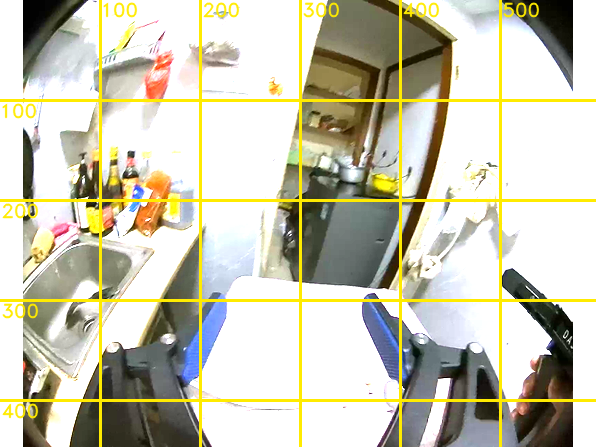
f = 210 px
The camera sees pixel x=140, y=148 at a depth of 0.552 m.
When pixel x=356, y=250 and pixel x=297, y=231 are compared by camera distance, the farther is pixel x=297, y=231.
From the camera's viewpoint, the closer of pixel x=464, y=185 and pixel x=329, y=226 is pixel x=464, y=185.
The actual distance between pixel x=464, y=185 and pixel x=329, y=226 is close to 0.750 m.
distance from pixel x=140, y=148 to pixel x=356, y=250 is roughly 1.257 m
